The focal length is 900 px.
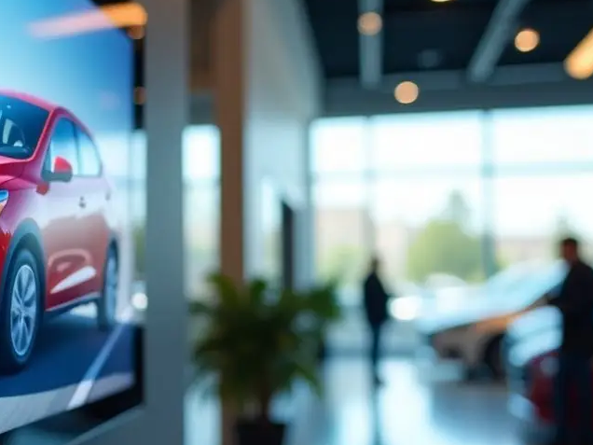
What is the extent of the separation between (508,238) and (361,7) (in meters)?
5.69

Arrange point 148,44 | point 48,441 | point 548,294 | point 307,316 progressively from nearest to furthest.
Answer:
point 48,441, point 148,44, point 307,316, point 548,294

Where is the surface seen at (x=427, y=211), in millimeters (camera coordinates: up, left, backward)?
(182, -2178, -15494)

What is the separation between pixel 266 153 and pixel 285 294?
102 inches

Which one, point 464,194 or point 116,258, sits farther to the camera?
point 464,194

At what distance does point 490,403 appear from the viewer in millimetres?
9613

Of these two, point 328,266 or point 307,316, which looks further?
point 328,266

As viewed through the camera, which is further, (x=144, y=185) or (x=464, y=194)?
(x=464, y=194)

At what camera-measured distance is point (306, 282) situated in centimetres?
1348

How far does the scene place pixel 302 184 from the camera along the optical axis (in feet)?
45.5

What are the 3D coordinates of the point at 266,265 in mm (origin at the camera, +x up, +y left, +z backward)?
(-394, 283, -8290)

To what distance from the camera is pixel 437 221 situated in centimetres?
1545

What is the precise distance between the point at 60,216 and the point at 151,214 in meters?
1.11

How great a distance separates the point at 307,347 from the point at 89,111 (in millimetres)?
3891

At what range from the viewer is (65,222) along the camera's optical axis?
89.8 inches

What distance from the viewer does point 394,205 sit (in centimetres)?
1559

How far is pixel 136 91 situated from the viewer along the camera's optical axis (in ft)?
9.96

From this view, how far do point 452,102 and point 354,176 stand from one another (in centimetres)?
200

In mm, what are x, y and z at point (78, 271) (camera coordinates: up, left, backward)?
(-130, 587, -2383)

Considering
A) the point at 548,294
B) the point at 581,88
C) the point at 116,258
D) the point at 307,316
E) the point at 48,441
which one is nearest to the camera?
the point at 48,441

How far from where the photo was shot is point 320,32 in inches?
490

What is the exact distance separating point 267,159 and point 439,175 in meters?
7.33

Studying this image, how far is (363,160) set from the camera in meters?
15.6
